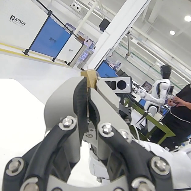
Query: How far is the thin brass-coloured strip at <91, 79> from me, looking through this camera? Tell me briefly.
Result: 0.16 m.
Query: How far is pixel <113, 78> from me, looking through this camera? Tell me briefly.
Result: 0.29 m.
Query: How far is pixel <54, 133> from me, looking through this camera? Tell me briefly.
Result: 0.09 m.
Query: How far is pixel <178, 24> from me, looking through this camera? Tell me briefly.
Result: 4.66 m.
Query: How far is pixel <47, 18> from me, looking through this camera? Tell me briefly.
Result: 3.27 m.
